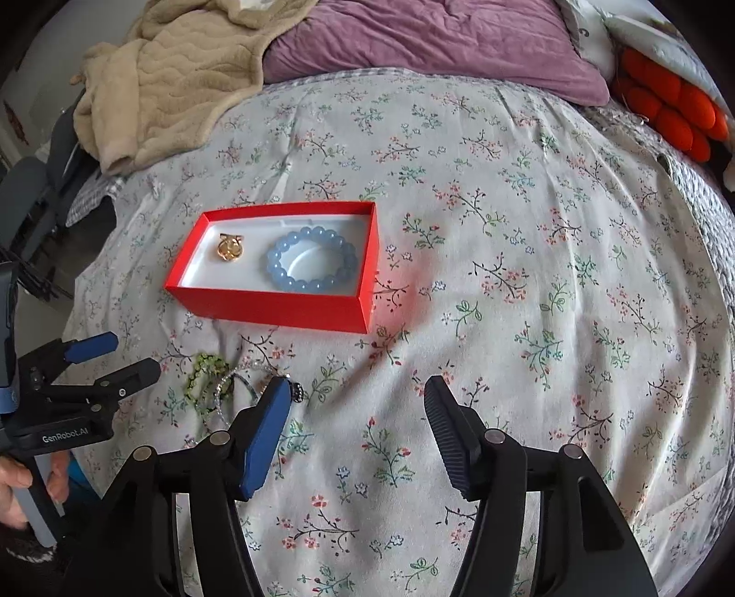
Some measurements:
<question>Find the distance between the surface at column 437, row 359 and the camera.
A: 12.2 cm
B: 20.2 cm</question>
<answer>B</answer>
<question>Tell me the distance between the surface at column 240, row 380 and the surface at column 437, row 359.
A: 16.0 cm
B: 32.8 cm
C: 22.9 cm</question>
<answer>A</answer>
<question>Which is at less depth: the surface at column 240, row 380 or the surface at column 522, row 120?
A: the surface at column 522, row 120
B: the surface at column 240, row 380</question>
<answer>B</answer>
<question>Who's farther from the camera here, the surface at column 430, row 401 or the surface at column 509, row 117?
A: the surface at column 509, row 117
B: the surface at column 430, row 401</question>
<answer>A</answer>
